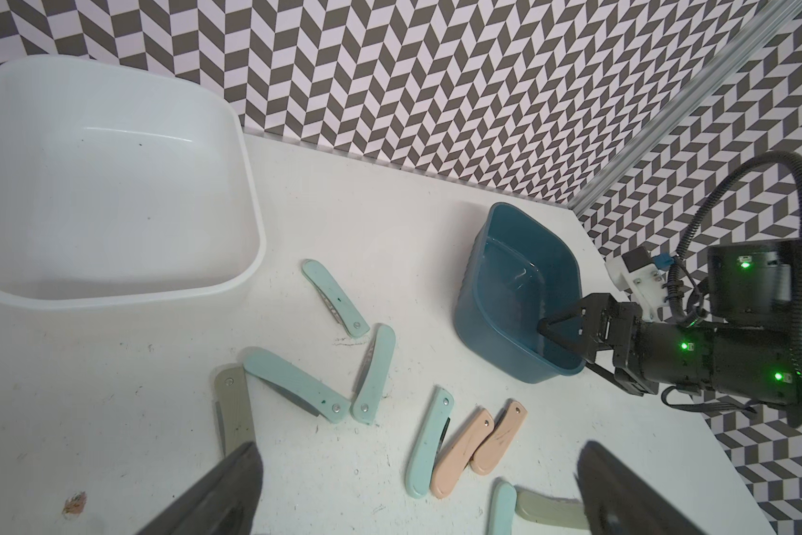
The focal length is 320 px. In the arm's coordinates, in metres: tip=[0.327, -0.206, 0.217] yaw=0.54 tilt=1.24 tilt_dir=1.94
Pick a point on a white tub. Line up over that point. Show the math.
White tub: at (245, 185)
Spot straight below the gripper: (284, 523)
Offset right in the picture ≈ -0.105 m
Offset up in the picture ≈ 0.232 m
Picture right, in the arm's axes = (cos(yaw), sin(yaw)) = (cos(0.54), sin(0.54)) = (0.858, 0.514)
Picture up, in the arm's axes = (-sin(yaw), cos(yaw)) = (-0.514, 0.858)
Move = offset right × picture right + offset up × picture up = -0.105 × (0.858, 0.514) + 0.232 × (-0.514, 0.858) = (-0.209, 0.145) m
Goal = tip + move = (0.327, -0.206) + (-0.209, 0.145) = (0.118, -0.061) m
Distance to move = √((-0.209)² + 0.145²) = 0.254 m
Lined up to begin with (within 0.02 m)? 0.254 ≥ 0.02, so no
